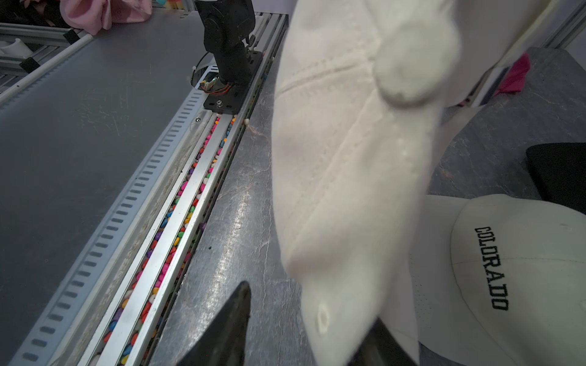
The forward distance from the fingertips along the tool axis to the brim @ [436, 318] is 7.7 centimetres.
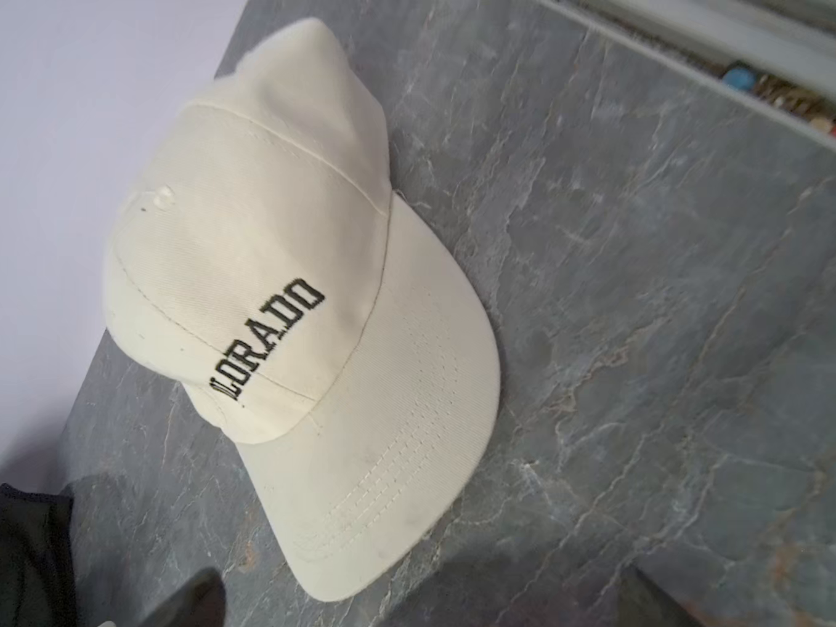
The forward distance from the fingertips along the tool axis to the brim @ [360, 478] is 9.0 centimetres.
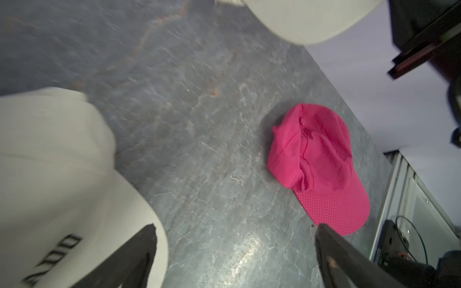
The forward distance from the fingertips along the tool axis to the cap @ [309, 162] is 17.7 centimetres.
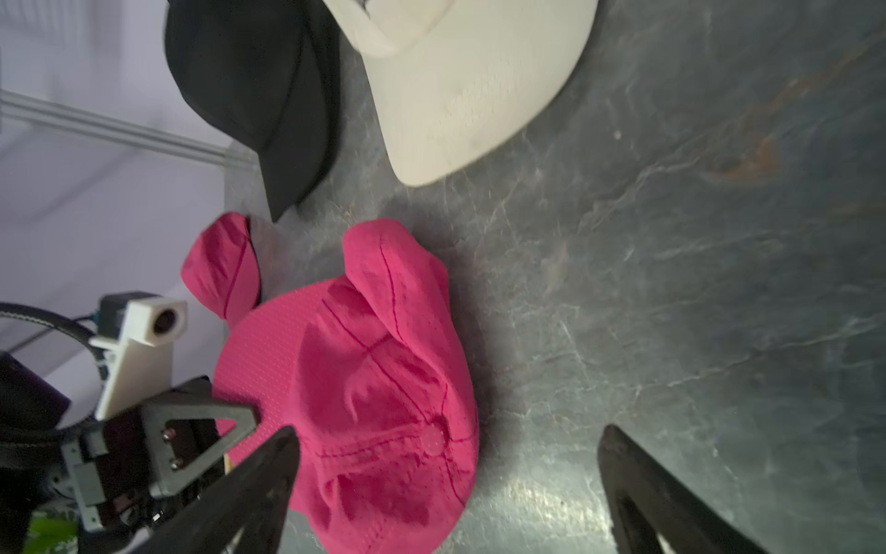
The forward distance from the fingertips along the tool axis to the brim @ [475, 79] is 12.6 centimetres.
